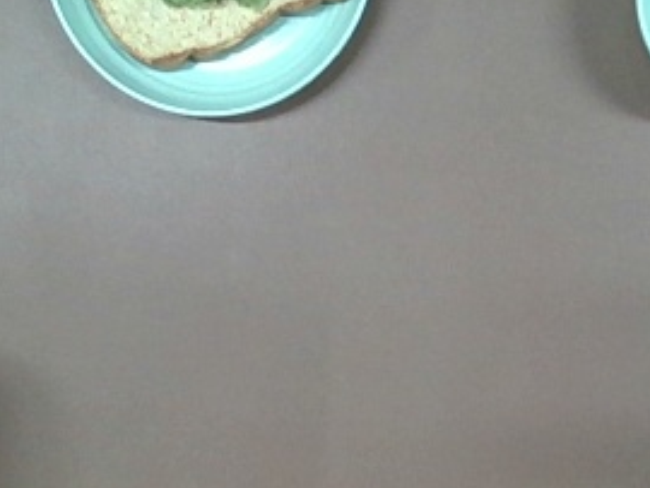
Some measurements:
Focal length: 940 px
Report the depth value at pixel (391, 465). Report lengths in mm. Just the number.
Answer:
604
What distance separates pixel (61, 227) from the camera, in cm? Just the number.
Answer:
61.9
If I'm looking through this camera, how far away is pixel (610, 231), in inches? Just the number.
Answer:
22.8
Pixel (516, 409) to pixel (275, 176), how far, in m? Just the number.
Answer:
0.215
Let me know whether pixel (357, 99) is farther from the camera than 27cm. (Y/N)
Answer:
Y
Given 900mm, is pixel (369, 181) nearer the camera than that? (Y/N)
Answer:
Y
